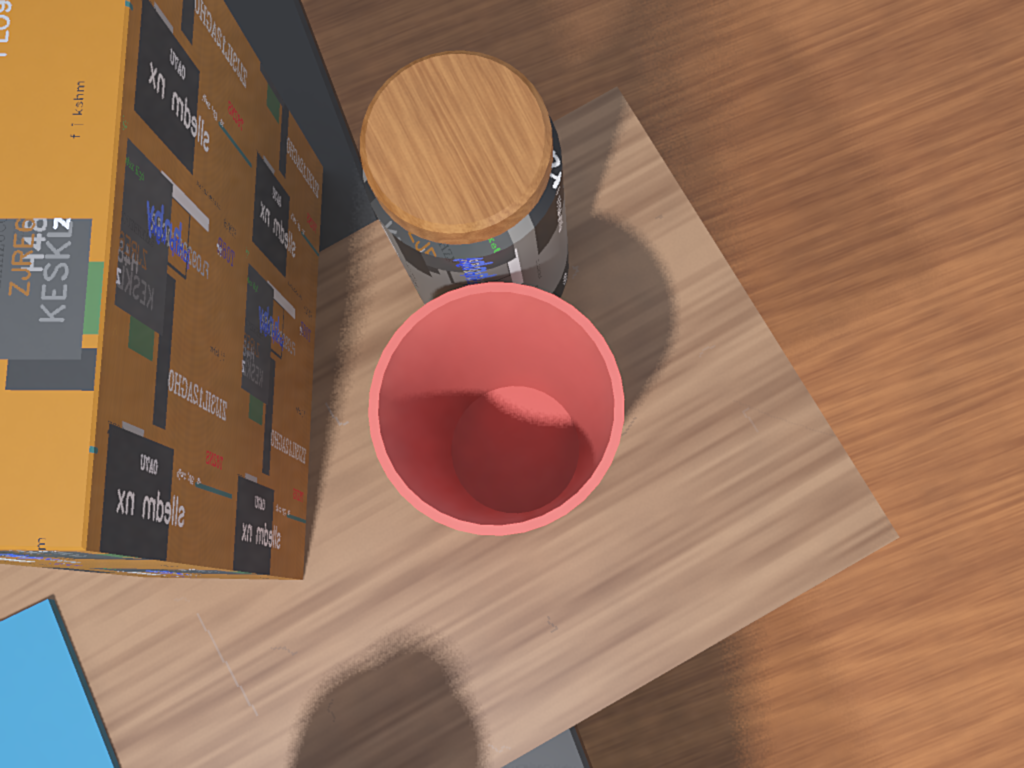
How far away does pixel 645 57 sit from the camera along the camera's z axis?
1.249 meters

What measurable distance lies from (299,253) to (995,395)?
2.866 ft

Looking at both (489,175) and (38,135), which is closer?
(38,135)

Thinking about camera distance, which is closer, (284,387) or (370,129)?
(370,129)

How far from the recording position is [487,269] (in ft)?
1.290

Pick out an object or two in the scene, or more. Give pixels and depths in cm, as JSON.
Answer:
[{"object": "cup", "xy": [496, 408], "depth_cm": 48.6}]

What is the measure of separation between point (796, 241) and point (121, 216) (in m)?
0.985

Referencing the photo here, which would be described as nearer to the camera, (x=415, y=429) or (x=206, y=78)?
(x=206, y=78)

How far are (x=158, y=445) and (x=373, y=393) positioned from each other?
84mm

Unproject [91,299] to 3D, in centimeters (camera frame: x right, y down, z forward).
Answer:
(-9.5, -1.9, 28.5)

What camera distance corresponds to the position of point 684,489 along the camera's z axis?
48.0 cm

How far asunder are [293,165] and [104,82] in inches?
6.63

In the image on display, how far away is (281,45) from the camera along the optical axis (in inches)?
20.67

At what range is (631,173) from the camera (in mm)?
505

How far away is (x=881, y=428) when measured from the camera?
45.95 inches

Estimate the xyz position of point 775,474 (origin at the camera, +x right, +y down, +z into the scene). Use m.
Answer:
(0.100, 0.034, 0.479)

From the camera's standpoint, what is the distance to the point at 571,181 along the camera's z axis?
506mm

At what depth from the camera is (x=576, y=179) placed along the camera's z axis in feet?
1.659
